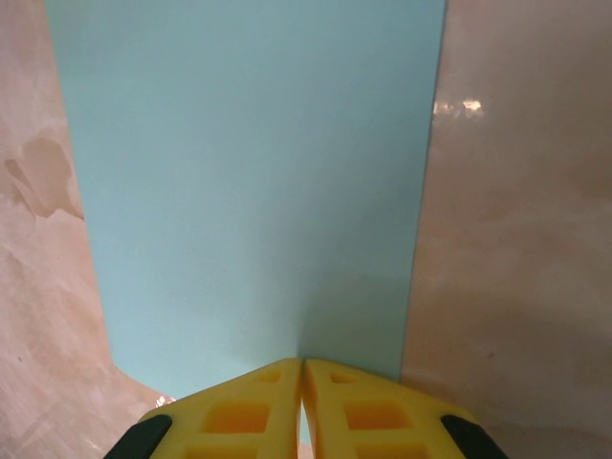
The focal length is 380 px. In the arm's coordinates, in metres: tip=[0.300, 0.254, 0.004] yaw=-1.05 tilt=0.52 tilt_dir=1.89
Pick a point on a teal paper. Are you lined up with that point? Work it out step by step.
Teal paper: at (250, 134)
Spot straight below the gripper: (308, 375)
Offset right in the image ≈ -0.011 m
Offset up in the image ≈ 0.058 m
Image right, in the arm's axes = (cos(yaw), sin(yaw)) = (cos(-1.05), sin(-1.05)) = (0.498, -0.867)
Image up, in the arm's axes = (-sin(yaw), cos(yaw)) = (0.867, 0.498)
Move = offset right × image right + offset up × image up = -0.011 × (0.498, -0.867) + 0.058 × (0.867, 0.498) = (0.045, 0.038) m
Goal = tip + move = (0.300, 0.254) + (0.045, 0.038) = (0.345, 0.292) m
Length of the move = √(0.045² + 0.038²) = 0.059 m
Lined up (within 0.02 m)? 0.059 ≥ 0.02, so no
